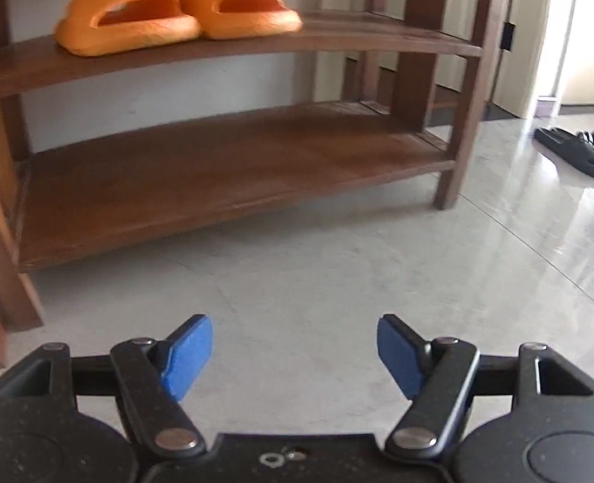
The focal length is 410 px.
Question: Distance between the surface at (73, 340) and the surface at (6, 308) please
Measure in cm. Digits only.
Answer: 9.0

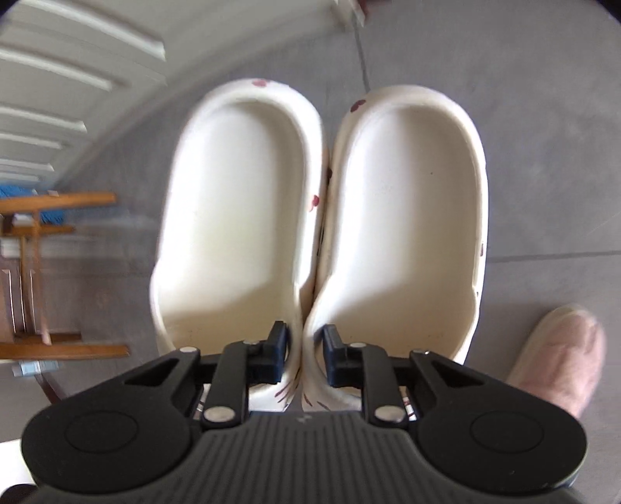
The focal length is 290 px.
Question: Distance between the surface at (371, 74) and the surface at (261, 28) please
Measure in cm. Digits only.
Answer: 21.7

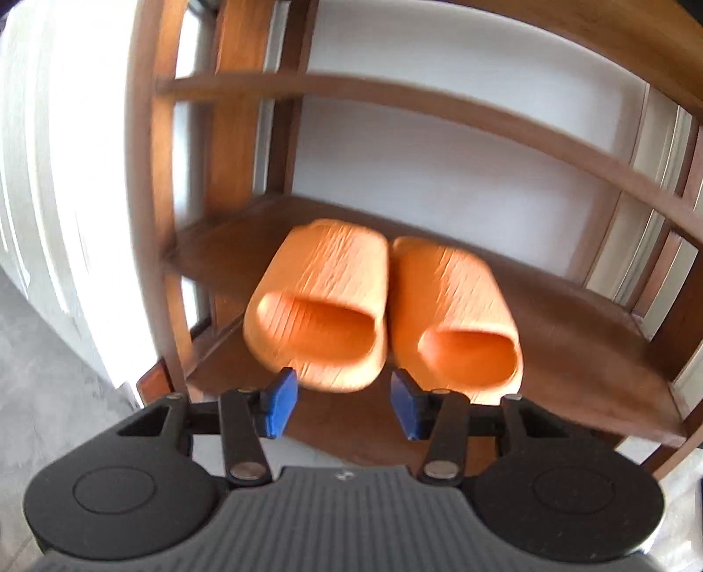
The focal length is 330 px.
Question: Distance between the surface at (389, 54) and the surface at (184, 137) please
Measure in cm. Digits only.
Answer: 28.3

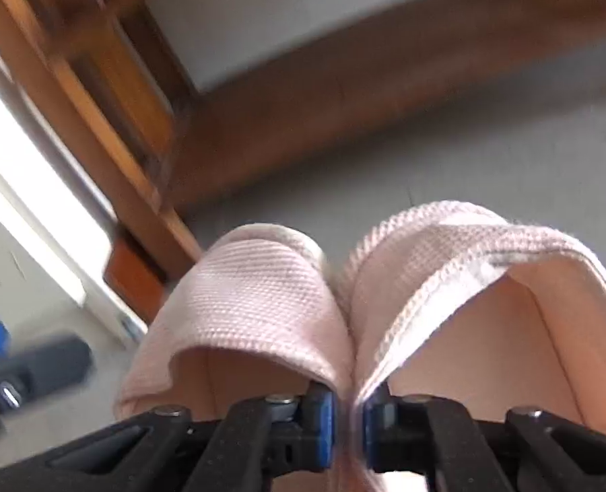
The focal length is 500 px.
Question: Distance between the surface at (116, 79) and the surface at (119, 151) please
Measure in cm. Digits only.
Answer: 11.4

